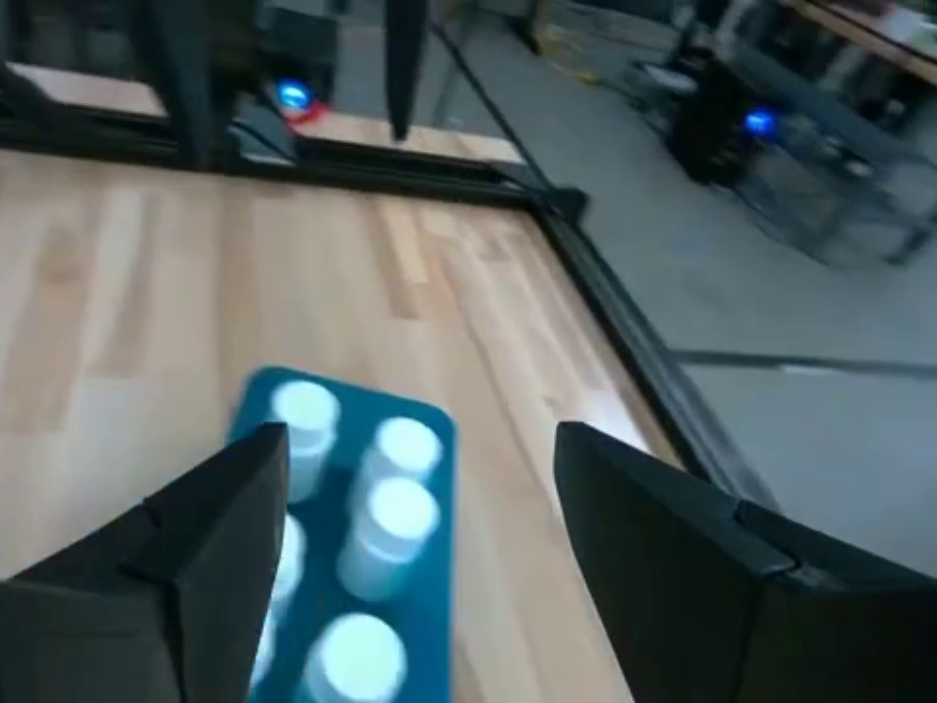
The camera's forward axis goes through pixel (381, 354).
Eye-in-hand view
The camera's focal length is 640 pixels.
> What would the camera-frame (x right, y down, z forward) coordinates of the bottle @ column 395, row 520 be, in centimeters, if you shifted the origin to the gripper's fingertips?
(0.0, 6.6, 20.7)
